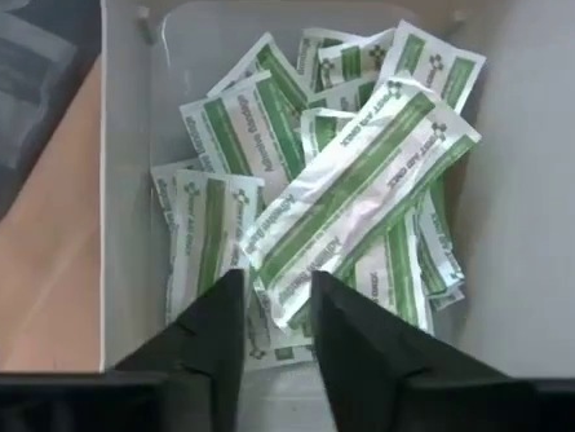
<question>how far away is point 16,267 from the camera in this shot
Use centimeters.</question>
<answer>15.5 cm, roughly.</answer>
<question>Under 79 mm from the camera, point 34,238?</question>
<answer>No.</answer>
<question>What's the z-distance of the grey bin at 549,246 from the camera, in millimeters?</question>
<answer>130 mm, roughly.</answer>
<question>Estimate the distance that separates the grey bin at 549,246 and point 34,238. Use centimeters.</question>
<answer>Estimated: 17.9 cm.</answer>
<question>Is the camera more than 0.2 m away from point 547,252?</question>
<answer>No.</answer>
